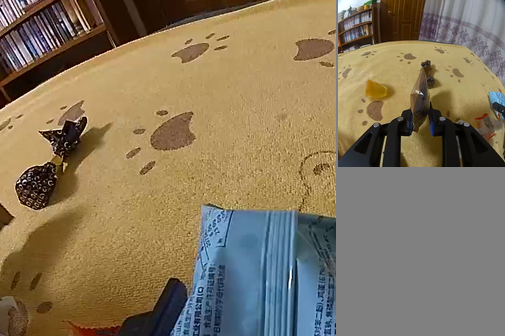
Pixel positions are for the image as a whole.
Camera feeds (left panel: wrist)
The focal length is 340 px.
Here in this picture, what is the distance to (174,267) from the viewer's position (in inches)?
6.62

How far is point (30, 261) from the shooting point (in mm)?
227

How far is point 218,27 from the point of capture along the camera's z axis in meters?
0.375

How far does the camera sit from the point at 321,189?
6.32 inches

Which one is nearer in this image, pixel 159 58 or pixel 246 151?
pixel 246 151

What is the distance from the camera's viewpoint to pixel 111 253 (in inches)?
7.68

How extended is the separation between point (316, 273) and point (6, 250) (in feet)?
0.804

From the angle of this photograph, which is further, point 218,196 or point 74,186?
point 74,186

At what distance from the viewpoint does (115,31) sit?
5.026 feet

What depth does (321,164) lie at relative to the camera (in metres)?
0.172

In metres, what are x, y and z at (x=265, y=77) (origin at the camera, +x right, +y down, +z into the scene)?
(0.074, -0.073, 0.256)

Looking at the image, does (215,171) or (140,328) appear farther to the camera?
(215,171)

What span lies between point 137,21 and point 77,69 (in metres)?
1.330

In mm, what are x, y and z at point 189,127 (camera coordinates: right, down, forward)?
(15, -29, 248)

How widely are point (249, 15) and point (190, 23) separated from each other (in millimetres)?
81

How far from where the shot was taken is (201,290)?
0.096 metres

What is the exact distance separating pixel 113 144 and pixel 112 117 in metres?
0.046
